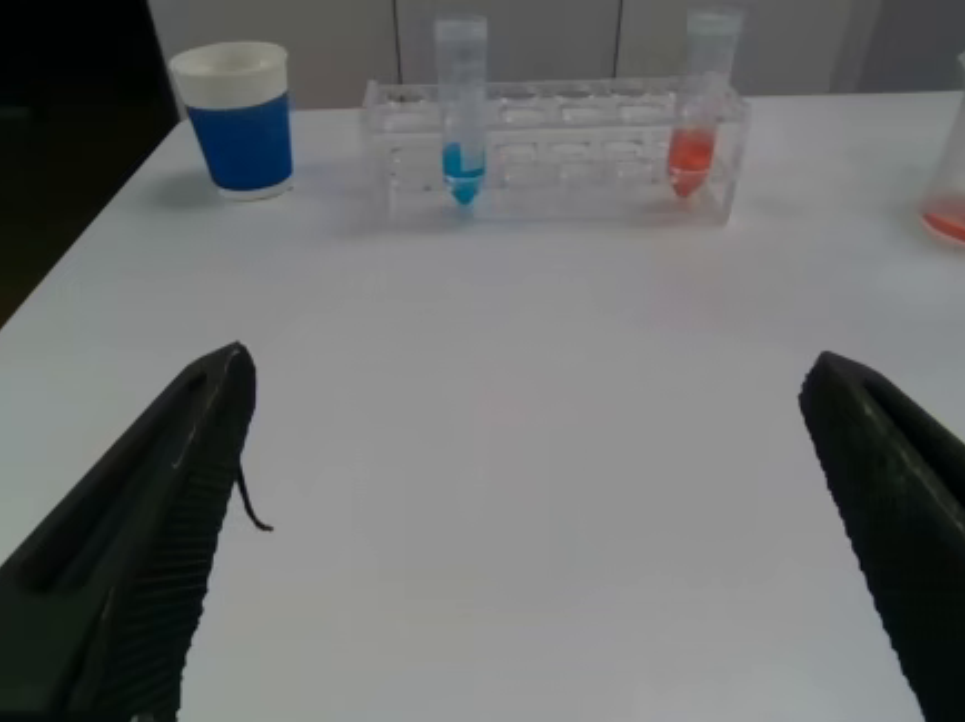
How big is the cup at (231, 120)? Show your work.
Physical size ≈ 10.9 cm
Edges: (226, 42), (236, 198)
Apparent size = √((236 − 226)² + (198 − 42)²) = 156 px
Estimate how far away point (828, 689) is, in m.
0.231
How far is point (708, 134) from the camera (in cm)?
44.4
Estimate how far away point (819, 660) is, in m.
0.239
